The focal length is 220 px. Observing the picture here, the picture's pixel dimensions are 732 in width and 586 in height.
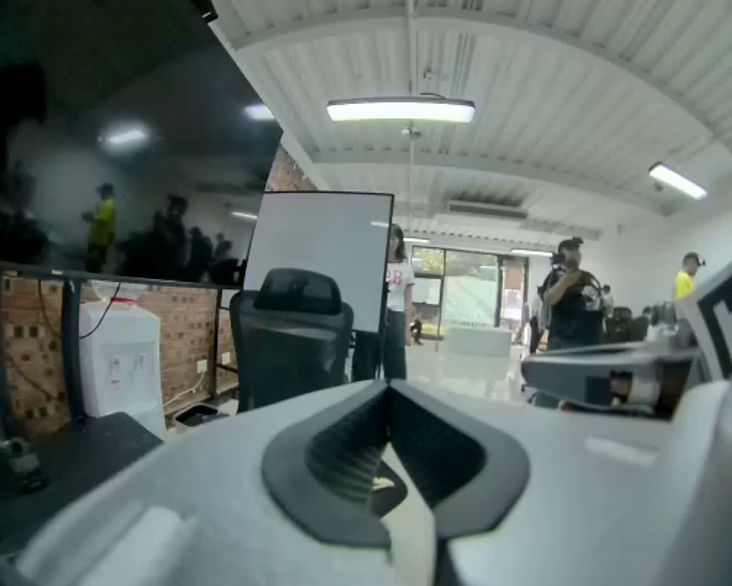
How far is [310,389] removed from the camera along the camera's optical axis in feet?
2.711

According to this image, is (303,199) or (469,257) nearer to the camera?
(303,199)

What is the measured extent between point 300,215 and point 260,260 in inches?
15.42

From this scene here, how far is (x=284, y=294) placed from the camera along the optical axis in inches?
31.30

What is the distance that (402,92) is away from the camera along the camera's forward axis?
142.1 centimetres

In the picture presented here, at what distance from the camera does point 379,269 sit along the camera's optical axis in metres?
1.238

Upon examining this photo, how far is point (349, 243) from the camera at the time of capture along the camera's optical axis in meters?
1.264

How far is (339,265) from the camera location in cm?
127.0

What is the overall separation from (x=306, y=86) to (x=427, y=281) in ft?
12.051

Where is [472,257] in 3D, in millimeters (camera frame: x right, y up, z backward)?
(2181, 697, -4167)

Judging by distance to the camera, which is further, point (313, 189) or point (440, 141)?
point (313, 189)

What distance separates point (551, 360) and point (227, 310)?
5.950 feet

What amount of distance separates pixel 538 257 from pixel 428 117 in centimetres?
437.3

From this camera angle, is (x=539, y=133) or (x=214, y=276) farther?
(x=539, y=133)

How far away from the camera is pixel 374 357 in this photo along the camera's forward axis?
1.502m

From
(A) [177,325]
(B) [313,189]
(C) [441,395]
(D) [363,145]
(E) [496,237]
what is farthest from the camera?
(E) [496,237]

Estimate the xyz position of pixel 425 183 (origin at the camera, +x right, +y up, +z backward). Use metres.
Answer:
(0.877, 1.605, -2.917)

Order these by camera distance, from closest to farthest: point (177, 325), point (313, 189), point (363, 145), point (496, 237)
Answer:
point (177, 325) → point (363, 145) → point (313, 189) → point (496, 237)

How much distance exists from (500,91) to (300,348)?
231.7cm

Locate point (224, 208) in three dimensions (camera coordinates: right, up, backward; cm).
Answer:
(-43.5, 25.0, -57.7)

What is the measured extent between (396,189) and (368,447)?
353.4 centimetres

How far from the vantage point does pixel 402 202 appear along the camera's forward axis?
11.753 feet

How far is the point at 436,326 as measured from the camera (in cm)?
424.1
